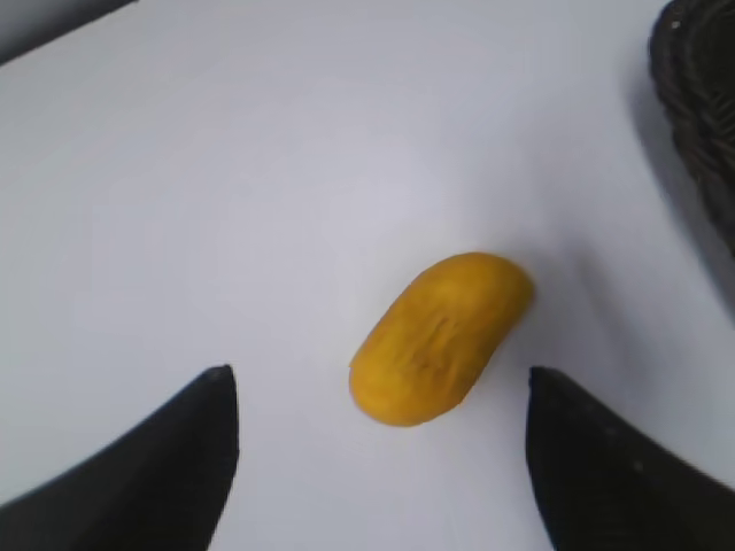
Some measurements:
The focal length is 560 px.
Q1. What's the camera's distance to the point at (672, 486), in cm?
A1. around 7.4 cm

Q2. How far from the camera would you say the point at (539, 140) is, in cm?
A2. around 31.3 cm

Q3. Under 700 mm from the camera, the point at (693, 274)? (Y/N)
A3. Y

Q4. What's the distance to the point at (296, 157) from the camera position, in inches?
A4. around 12.8 in

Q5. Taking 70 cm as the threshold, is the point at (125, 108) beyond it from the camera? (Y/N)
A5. N

